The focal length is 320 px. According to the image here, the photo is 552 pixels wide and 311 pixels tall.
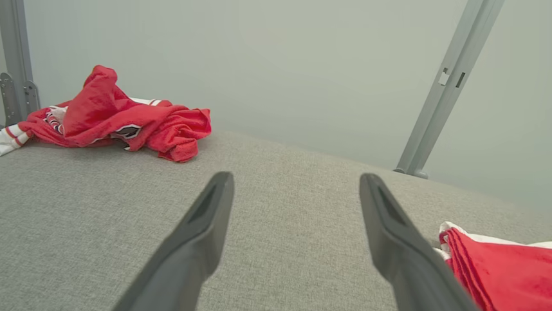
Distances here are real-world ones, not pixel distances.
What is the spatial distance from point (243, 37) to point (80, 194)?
0.517 meters

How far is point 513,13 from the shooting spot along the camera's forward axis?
2.044ft

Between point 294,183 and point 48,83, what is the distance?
2.557 ft

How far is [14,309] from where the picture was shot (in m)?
0.197

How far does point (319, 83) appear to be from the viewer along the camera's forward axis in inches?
28.69

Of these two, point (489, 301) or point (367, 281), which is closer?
point (489, 301)

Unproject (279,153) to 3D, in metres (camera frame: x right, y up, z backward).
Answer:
(0.006, 0.003, -0.454)

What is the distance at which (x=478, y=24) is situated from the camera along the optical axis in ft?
2.101

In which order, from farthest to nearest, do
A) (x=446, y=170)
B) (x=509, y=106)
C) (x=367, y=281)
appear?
(x=446, y=170) → (x=509, y=106) → (x=367, y=281)

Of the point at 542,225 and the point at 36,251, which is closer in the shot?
the point at 36,251

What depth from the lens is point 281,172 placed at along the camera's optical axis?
0.397m

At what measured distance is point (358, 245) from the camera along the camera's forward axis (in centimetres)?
29.7

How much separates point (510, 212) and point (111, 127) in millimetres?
536

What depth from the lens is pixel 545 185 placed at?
766 millimetres

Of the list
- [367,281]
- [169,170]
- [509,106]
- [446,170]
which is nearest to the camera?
[367,281]

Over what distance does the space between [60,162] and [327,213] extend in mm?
293

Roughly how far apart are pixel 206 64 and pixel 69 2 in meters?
0.333

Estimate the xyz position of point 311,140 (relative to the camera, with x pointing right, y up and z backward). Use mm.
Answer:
(89, 39, -793)

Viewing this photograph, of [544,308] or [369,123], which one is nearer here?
[544,308]

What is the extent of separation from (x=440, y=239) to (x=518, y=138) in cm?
61.1

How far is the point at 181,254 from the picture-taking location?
7.4cm

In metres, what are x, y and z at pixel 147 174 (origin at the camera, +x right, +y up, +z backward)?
(-0.139, -0.021, -0.341)

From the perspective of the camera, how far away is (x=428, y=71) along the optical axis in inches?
27.03
